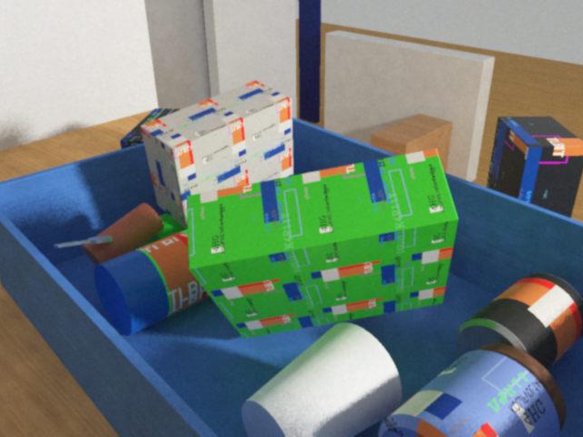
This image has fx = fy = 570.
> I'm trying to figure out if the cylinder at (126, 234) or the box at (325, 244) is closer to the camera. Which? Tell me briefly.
The box is in front.
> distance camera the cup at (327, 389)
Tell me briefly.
Its depth is about 40.6 cm.
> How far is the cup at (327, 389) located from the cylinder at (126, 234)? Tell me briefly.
Roughly 29.5 cm in a straight line.
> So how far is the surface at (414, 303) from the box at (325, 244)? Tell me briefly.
Straight line: 16.6 cm.
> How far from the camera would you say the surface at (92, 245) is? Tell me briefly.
Estimated at 58.7 cm.
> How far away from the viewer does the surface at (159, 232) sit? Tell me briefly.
I'd estimate 64.2 cm.
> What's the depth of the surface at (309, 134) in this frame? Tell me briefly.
It's roughly 77.0 cm from the lens.
